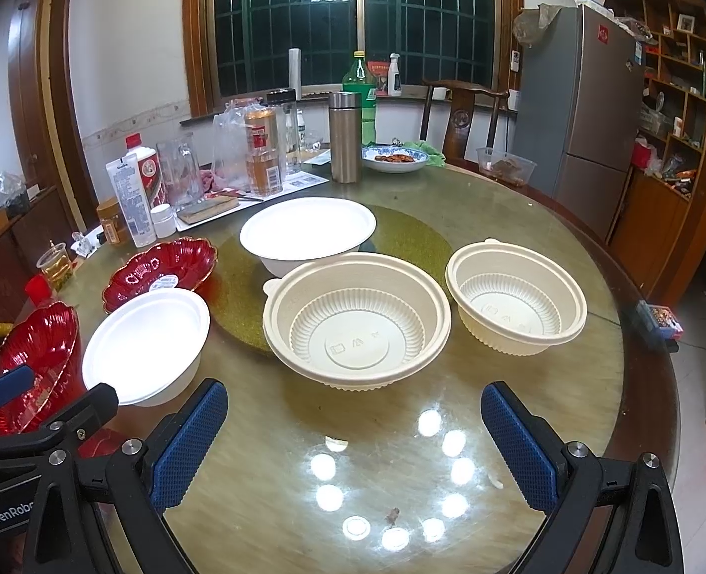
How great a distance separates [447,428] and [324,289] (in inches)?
6.52

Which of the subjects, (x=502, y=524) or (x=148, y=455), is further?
(x=502, y=524)

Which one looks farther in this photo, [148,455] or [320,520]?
[320,520]

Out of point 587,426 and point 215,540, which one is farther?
point 587,426

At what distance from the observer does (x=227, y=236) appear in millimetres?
460

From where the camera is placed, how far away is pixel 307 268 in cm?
27.3

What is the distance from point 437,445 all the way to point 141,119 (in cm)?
194.6

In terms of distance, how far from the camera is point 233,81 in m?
1.362

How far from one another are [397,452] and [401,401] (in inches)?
1.91

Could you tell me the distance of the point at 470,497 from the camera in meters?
0.179

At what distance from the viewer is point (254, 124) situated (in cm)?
50.0

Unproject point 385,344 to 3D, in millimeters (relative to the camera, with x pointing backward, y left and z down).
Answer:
(-260, -28, 49)

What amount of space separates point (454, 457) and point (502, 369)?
10.7cm

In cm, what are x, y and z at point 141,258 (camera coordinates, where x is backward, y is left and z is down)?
(-34.5, 28.6, -4.2)

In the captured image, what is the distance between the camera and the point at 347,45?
4.320 ft

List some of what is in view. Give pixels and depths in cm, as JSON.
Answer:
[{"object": "white foam bowl", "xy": [148, 343], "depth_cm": 25.0}]

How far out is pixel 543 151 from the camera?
1.232 metres

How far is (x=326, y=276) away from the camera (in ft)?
0.925
